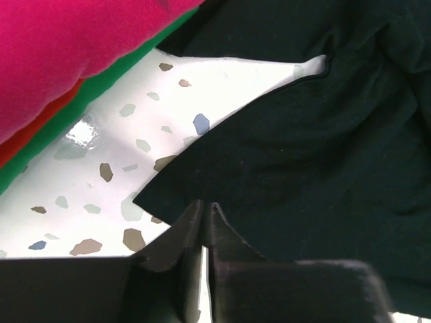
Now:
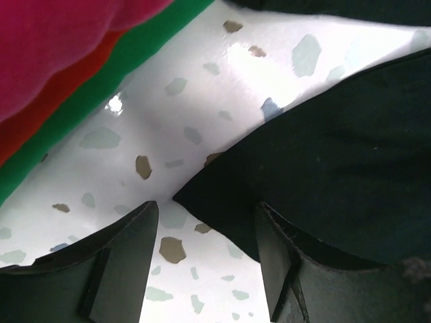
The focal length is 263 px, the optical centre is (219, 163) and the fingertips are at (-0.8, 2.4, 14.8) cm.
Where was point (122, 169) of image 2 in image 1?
[89, 175]
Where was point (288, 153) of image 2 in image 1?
[217, 157]
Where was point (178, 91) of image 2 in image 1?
[129, 113]
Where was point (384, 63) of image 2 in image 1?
[277, 88]
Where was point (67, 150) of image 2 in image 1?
[44, 162]
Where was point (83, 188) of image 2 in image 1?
[57, 192]
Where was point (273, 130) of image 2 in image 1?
[204, 143]
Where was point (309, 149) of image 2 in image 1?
[233, 154]
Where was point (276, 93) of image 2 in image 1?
[204, 110]
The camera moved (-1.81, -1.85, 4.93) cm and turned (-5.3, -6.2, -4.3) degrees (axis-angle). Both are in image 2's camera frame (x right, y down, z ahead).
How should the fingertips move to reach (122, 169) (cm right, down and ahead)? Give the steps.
Same point in image 1: (89, 175)
Lens distortion: small
With the camera's turn undone = (89, 175) rotated by (5.3, 6.2, 4.3) degrees = (123, 142)
Parallax in y = 142 - 169 = -27 px
Pixels from centre = 142 - 163 = -21 px
Depth = (focal length * move down - pixels from centre * move ahead) / parallax = (263 * (-1.85) - (-21) * 4.93) / (-27) = (-486.55 - (-103.53)) / (-27) = -383.02 / (-27) = 14.2 cm
Right of the camera = (x - centre x) * depth / focal length = (122 - 219) * 14.2 / 263 = -5.2 cm
Down from the camera = (y - centre y) * depth / focal length = (169 - 163) * 14.2 / 263 = 0.3 cm
From the fingertips = (right, down, depth) - fingertips = (-5.2, 0.3, 14.2) - (-0.8, 2.4, 14.8) = (-4.4, -2.1, -0.6) cm
Between the fingers? maybe
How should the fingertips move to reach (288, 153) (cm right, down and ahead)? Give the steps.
Same point in image 1: (217, 157)
Lens distortion: small
With the camera's turn undone = (217, 157) rotated by (5.3, 6.2, 4.3) degrees = (247, 133)
Parallax in x = 247 - 288 = -41 px
Pixels from centre = 247 - 219 = 28 px
Depth = (focal length * move right - pixels from centre * move ahead) / parallax = (263 * (-1.81) - 28 * 4.93) / (-41) = (-476.03 - 138.04) / (-41) = -614.07 / (-41) = 15.0 cm
Right of the camera = (x - centre x) * depth / focal length = (288 - 219) * 15.0 / 263 = 3.9 cm
Down from the camera = (y - centre y) * depth / focal length = (153 - 163) * 15.0 / 263 = -0.6 cm
From the fingertips = (right, down, depth) - fingertips = (3.9, -0.6, 15.0) - (-0.8, 2.4, 14.8) = (4.7, -3.0, 0.2) cm
Between the fingers? no
